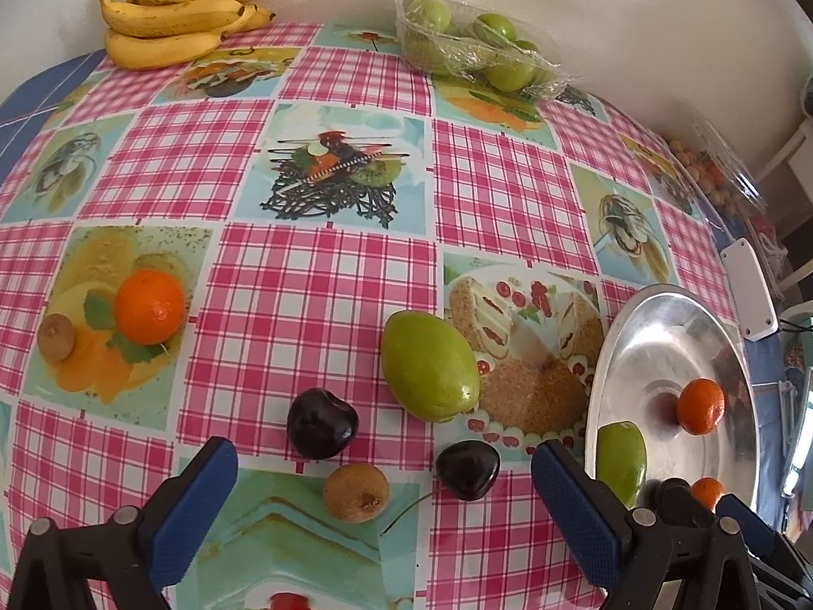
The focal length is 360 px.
[request] Real-world size check: the dark cherry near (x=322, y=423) or the green fruit near (x=428, y=360), which is smaller?
[reply] the dark cherry
[request] On the screen, which way vertically is the dark cherry from the tangerine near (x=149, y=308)? Up or down?
[reply] down
[request] For the tangerine to end up at the green fruit near (x=428, y=360), does it shift right or left?
[reply] right
